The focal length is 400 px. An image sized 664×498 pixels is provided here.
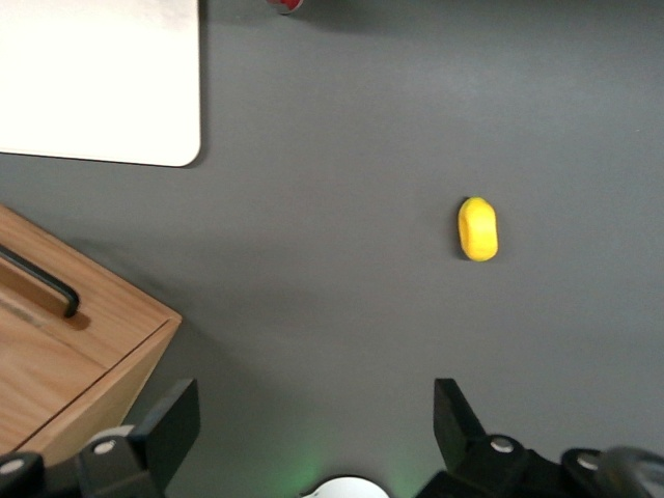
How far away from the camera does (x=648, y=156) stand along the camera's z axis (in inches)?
20.13

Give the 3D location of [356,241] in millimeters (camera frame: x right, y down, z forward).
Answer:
(28, -12, 562)

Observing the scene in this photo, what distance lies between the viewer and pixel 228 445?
66.5 centimetres

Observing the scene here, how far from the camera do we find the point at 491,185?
531 millimetres

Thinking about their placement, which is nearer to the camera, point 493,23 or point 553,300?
point 493,23

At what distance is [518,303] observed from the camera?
573mm

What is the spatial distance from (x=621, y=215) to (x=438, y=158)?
0.261 metres

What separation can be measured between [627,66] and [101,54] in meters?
0.663

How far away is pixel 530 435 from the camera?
0.629 metres

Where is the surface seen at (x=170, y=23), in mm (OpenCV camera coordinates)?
(-209, -286, 499)

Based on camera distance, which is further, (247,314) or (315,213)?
(247,314)

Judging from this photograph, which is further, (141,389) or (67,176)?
(141,389)

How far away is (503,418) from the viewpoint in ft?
2.047

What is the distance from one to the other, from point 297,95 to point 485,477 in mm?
505

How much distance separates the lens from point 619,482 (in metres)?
0.081

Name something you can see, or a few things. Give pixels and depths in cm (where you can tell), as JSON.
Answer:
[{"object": "coke bottle", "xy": [284, 5]}, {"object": "tray", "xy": [93, 83], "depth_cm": 52.3}]

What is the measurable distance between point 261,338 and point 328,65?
0.397m

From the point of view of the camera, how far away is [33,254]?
53.0 centimetres
